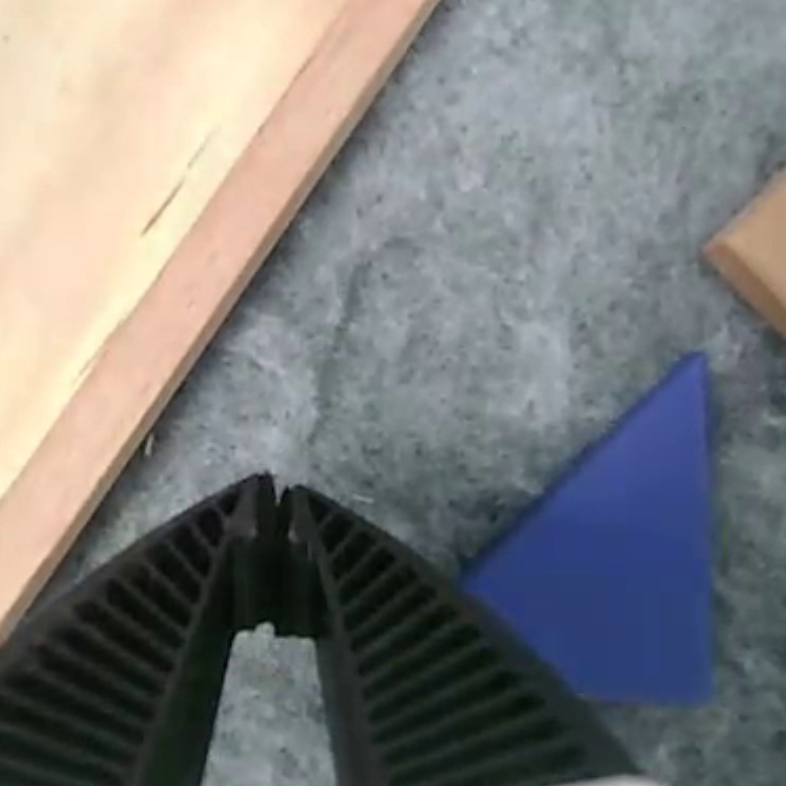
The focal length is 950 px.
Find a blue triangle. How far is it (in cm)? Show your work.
Pixel: (601, 576)
Opposite edges: (508, 531), (710, 528)
Span in pixels = √((710 − 508)² + (531 − 528)²) = 202 px
Physical span ≈ 2.8 cm
Distance = focal length × physical span ÷ span in pixels = 950 × 2.8 ÷ 202 = 13.2 cm
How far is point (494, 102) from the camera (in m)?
0.15
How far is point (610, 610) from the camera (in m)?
0.14
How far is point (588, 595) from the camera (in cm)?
13.6
